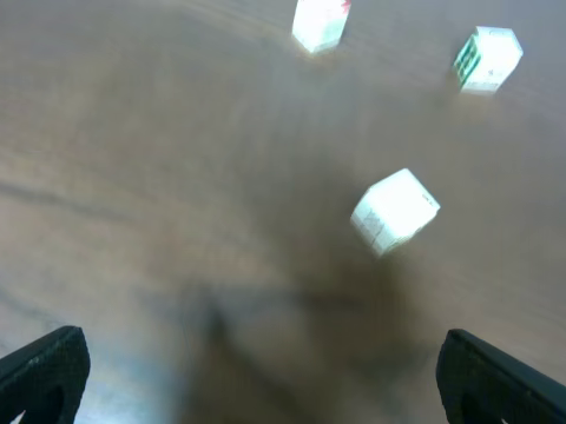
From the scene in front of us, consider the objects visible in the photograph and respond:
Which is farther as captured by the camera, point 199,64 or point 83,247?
point 199,64

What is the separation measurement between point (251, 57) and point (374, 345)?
223 millimetres

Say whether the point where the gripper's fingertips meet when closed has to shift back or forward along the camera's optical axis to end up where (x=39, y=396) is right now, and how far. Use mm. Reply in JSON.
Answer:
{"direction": "back", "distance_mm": 21}

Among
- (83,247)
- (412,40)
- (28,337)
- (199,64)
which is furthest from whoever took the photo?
(412,40)

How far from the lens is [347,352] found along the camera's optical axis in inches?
7.99

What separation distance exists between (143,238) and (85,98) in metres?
0.114

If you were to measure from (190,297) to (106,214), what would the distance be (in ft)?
0.229

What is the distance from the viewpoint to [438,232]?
247 mm

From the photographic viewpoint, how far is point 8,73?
0.251 meters

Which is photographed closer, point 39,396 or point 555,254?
point 39,396

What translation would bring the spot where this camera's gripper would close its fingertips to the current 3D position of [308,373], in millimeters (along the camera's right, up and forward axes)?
(19, -49, 100)

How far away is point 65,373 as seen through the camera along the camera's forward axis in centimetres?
8.3

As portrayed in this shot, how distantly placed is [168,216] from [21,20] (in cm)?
20.4

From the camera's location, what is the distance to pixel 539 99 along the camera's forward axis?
325mm

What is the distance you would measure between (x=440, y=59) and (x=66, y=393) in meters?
0.350

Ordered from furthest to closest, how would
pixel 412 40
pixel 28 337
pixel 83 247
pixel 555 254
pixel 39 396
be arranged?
pixel 412 40
pixel 555 254
pixel 83 247
pixel 28 337
pixel 39 396

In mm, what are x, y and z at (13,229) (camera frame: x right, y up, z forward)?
(-150, -9, 202)

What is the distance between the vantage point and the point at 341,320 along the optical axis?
21.1 centimetres

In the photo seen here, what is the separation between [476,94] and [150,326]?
298 mm

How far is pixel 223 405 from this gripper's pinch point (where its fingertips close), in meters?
0.107

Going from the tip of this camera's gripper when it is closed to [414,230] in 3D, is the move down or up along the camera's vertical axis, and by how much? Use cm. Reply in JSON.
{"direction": "up", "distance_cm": 2.4}

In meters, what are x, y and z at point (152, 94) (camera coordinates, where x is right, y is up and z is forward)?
(-0.092, 0.082, 0.263)

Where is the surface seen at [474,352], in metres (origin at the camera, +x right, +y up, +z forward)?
(0.040, -0.030, 0.083)

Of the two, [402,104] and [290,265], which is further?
[402,104]

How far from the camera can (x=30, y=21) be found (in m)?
0.276

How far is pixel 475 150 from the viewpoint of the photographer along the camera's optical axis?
28.6cm

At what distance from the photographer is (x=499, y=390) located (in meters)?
0.074
